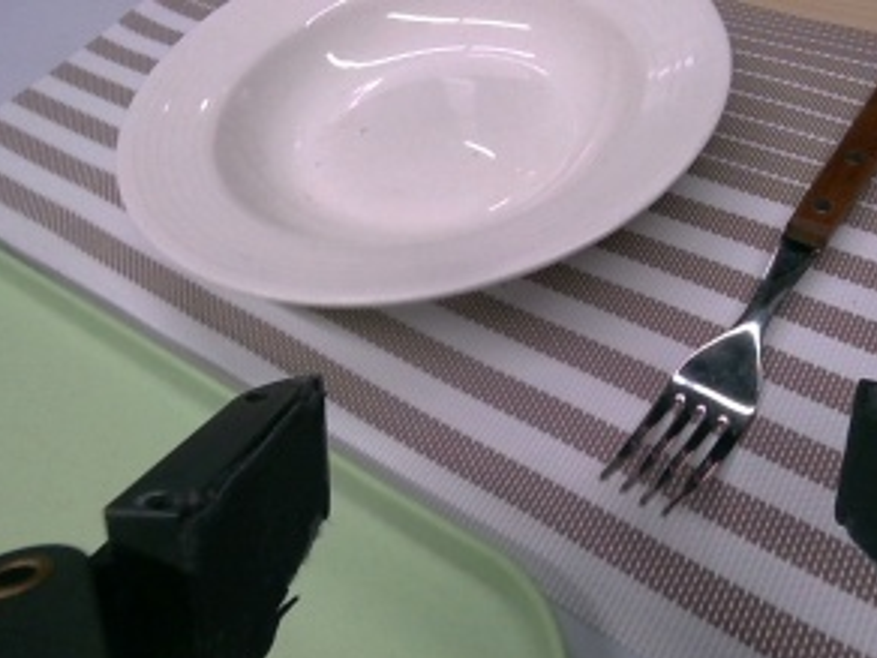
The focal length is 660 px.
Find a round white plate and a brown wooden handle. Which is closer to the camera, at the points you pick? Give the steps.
Round white plate: pixel (385, 148), depth ≈ 24.9 cm
Brown wooden handle: pixel (845, 175), depth ≈ 21.0 cm
Comparison: 21.0 < 24.9
Closer: brown wooden handle
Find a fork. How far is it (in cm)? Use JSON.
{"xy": [671, 455], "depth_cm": 17.4}
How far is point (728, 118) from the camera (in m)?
0.246
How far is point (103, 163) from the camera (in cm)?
27.7
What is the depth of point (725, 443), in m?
0.173
